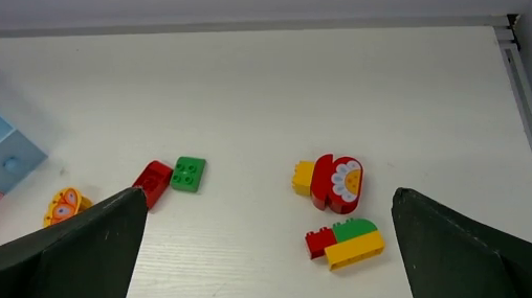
If someone who confuses left with right were asked to point at the object on the right here, which would they point at, the yellow brick at (359,248) or the green brick at (190,167)?
the green brick
In a left-right flipped copy of this picture, which side would the green brick at (190,167) be on relative to the yellow brick at (359,248), left or right?
right
In normalised coordinates running from -1 at the left edge to +1 at the right edge, is the red lego at (155,178)'s horizontal coordinate positive or negative?
negative
